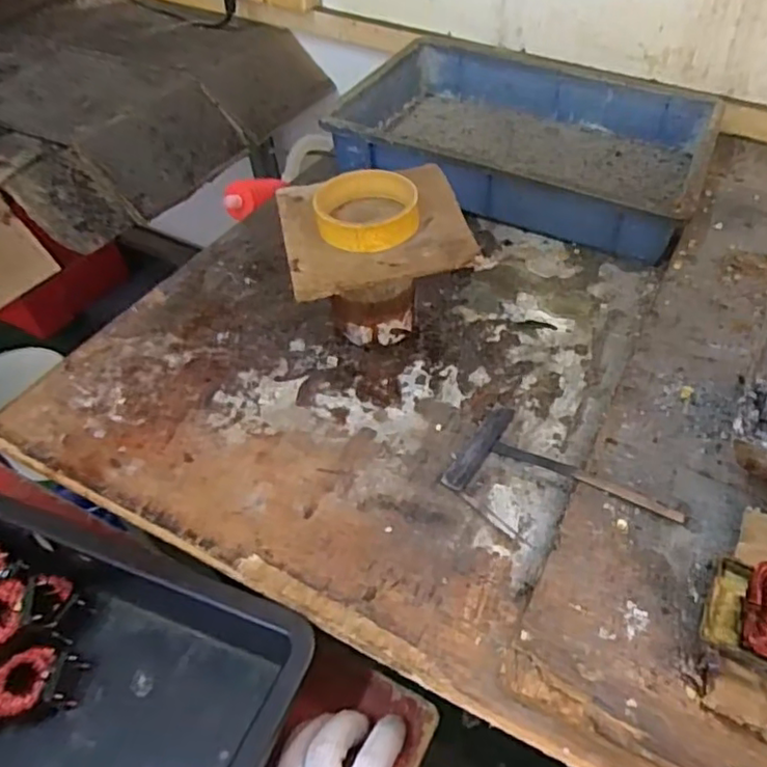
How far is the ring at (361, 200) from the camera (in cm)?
53.5
